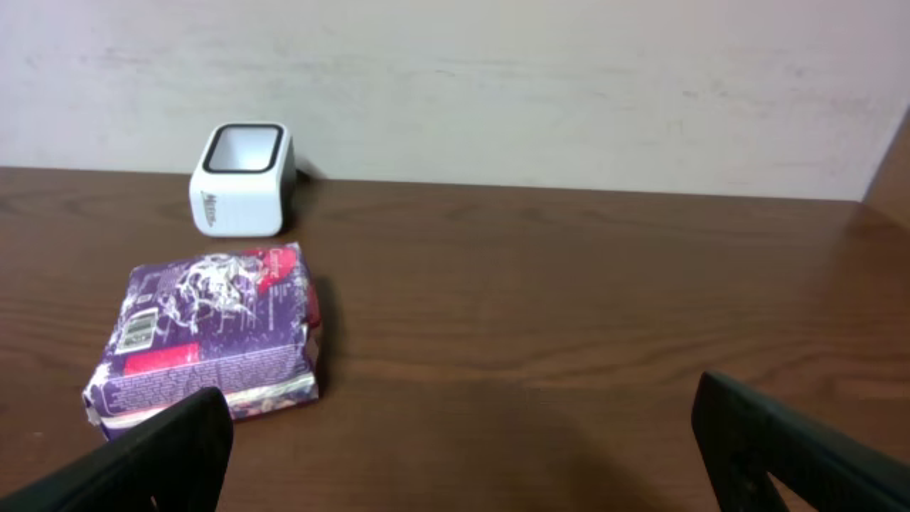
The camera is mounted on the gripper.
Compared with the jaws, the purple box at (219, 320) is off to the left.
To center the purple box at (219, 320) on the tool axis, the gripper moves 0.140 m to the left and 0.080 m down.
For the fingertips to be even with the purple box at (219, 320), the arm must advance 0.162 m.
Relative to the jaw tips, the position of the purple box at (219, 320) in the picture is higher.
